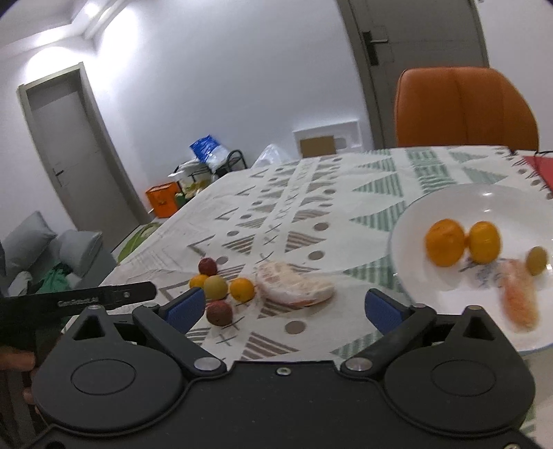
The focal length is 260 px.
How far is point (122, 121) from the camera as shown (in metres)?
2.19

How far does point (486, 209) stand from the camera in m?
0.22

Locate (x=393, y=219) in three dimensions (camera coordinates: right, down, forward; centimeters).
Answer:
(13.2, -1.0, 29.1)

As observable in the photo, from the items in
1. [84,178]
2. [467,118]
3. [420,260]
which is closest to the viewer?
[420,260]

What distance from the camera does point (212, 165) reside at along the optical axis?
187.0 centimetres

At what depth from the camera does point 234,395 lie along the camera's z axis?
0.152 feet

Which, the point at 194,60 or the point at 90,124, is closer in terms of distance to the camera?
the point at 194,60

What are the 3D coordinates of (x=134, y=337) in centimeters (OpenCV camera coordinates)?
(-5.4, 3.9, 7.6)

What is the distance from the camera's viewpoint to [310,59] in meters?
1.41

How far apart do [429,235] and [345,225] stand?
117 mm

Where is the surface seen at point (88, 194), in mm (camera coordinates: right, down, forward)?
(-1991, -344, 2056)

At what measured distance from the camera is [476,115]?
54.7cm

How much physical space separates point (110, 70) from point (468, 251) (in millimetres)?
3044

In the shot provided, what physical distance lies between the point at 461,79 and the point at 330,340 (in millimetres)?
802

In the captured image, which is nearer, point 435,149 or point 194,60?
point 435,149

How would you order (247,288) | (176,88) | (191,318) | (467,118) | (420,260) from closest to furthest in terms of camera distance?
(191,318) < (420,260) < (247,288) < (467,118) < (176,88)

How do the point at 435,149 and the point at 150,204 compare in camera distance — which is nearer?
the point at 435,149

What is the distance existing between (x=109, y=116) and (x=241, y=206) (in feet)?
8.79

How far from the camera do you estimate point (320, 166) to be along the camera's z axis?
0.50 meters

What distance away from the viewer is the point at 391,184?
0.36 m

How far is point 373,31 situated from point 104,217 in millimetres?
2875

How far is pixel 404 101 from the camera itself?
575mm

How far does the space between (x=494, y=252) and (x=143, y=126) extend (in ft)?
8.96
